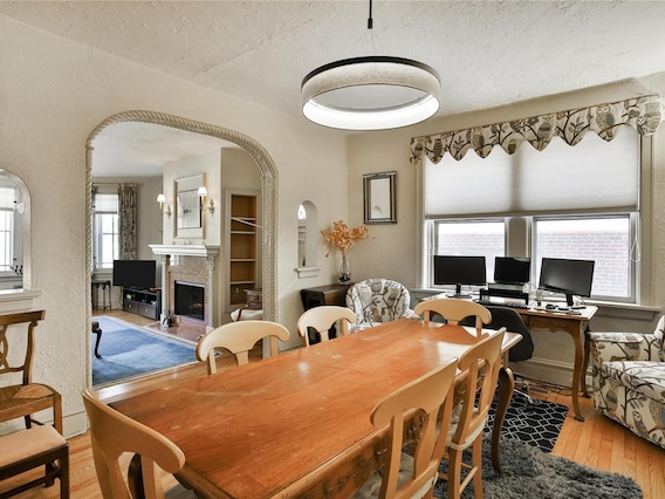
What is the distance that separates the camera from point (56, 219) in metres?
2.57

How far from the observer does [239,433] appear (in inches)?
44.2

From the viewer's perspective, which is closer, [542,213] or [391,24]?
[391,24]

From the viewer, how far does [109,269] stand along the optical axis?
305 inches

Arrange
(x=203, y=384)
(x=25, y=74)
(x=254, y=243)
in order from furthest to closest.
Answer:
(x=254, y=243), (x=25, y=74), (x=203, y=384)

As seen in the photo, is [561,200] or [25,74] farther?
[561,200]

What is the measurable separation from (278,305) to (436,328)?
2031 millimetres

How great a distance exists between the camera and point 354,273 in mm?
4888

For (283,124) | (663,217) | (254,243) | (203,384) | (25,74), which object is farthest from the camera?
(254,243)

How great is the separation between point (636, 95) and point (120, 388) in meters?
5.10

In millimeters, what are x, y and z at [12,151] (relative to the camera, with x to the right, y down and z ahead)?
(-1994, -609, 2372)

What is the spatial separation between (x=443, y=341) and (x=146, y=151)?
521 cm

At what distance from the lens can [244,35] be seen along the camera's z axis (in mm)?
2527

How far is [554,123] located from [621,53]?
75 centimetres

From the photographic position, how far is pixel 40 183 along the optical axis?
98.0 inches

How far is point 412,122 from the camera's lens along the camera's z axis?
2154 mm

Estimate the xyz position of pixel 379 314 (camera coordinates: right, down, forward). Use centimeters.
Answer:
(50, 69, 407)

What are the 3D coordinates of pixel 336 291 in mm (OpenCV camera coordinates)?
(45, 466, 4293)

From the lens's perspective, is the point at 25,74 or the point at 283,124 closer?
the point at 25,74

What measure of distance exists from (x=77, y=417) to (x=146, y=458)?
235 centimetres

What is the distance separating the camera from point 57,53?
253cm

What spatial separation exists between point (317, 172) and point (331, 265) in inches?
45.3

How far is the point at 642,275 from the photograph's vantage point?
3.16 meters
